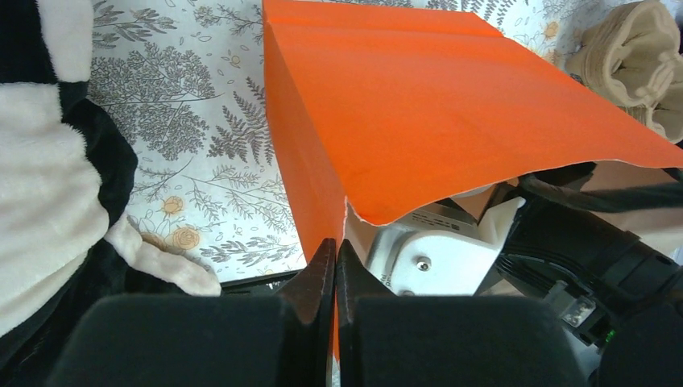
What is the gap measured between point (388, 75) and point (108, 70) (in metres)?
0.27

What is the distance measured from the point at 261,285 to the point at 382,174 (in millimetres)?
329

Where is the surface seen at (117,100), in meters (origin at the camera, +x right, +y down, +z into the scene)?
(-0.208, -0.089, 0.316)

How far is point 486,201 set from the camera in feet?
0.53

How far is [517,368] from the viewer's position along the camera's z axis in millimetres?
30

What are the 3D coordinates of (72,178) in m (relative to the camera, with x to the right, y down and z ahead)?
(-0.196, -0.014, 0.248)

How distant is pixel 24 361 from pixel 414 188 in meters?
0.26

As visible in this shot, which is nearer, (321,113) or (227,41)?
(321,113)

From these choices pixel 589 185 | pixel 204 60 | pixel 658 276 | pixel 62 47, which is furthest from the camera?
pixel 204 60

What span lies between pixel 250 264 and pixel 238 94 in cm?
19.1

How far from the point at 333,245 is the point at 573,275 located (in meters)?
0.11

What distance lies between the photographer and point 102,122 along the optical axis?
277mm

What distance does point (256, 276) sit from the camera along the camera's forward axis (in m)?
0.42

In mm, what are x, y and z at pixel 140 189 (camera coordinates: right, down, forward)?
(-203, -7, 345)

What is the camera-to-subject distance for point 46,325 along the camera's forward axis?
0.23 m

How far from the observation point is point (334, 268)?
0.362 feet

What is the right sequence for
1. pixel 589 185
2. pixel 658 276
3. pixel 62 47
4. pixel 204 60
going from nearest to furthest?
pixel 658 276
pixel 589 185
pixel 62 47
pixel 204 60

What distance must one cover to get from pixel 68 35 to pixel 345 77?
0.704 ft

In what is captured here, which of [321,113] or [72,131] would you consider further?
[72,131]

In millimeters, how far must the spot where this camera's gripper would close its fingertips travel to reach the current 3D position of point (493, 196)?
76

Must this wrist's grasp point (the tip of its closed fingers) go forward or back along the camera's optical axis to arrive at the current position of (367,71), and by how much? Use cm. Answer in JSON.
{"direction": "forward", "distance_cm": 4.0}

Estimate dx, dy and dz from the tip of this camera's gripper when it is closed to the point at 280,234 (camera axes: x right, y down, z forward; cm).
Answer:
(-7.1, 2.5, 25.8)

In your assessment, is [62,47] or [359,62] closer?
[359,62]

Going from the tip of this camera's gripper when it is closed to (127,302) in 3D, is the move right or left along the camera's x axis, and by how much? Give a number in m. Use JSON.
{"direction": "left", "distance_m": 0.019}

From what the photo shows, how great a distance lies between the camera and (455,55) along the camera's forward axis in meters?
0.21

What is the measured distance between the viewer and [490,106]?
0.573 feet

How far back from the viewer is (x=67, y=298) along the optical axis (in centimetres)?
23.9
